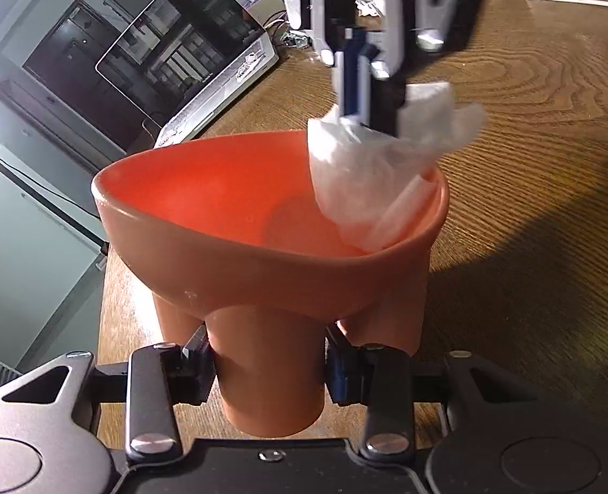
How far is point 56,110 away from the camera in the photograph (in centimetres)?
379.8

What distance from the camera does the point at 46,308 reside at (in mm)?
3338

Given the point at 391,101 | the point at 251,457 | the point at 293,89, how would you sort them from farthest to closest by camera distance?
the point at 293,89 → the point at 391,101 → the point at 251,457

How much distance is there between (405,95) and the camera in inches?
6.49

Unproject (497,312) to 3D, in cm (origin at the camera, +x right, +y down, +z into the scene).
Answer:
(9.4, 3.2, 17.8)

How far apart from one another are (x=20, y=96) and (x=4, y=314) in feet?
7.901

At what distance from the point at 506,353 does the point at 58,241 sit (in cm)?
384.5

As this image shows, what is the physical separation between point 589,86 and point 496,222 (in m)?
0.121

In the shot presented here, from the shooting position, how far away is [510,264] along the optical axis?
0.186m

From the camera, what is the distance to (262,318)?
0.105 m

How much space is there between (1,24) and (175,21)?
4386 mm

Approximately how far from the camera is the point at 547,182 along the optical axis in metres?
0.193

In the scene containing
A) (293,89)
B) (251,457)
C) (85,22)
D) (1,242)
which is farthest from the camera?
(85,22)

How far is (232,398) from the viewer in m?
0.121

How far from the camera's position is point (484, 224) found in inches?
8.30

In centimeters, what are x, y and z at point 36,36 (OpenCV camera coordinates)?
(-300.2, -240.2, 336.8)

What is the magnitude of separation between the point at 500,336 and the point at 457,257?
55 mm

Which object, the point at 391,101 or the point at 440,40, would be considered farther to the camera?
the point at 391,101

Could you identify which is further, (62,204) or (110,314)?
(62,204)

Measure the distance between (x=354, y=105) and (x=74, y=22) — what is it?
5056 millimetres

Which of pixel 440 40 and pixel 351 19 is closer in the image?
pixel 440 40

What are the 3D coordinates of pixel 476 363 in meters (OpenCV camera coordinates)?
(0.044, 0.029, 0.092)

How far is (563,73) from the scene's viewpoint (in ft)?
0.714
